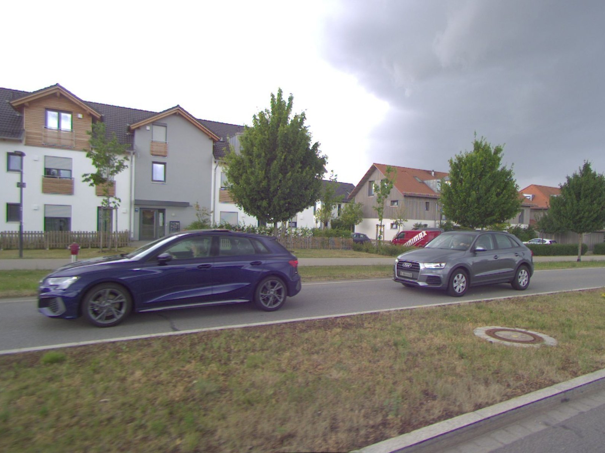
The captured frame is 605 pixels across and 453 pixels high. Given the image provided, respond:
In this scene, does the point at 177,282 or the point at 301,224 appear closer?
the point at 177,282

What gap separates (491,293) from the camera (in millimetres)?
8729

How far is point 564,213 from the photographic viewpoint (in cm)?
2595

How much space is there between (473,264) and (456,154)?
13332mm

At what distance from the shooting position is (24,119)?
2316 cm

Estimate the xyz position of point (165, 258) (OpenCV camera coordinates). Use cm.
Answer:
(-215, 49, 596)

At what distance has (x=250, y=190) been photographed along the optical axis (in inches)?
545

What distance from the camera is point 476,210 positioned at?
19928 millimetres

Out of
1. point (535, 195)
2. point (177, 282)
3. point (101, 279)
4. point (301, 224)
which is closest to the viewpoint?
point (101, 279)

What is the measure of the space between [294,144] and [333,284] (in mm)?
6132

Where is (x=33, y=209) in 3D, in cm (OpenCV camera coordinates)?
(-1643, -99, 2352)

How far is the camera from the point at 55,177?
23.9 m

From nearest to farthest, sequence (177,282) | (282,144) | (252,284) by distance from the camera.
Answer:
(177,282) → (252,284) → (282,144)

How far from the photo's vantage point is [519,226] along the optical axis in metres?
56.0

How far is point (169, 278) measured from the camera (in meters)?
6.04

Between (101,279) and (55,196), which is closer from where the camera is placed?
(101,279)

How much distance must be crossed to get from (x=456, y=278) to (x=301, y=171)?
22.7ft

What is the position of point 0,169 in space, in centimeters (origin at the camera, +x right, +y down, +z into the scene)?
(-1773, -324, 2275)

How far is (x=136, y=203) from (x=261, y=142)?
15776 millimetres

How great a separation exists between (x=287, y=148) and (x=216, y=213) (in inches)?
614

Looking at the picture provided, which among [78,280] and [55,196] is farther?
[55,196]

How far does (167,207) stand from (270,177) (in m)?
15.7

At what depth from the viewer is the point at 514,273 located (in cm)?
983
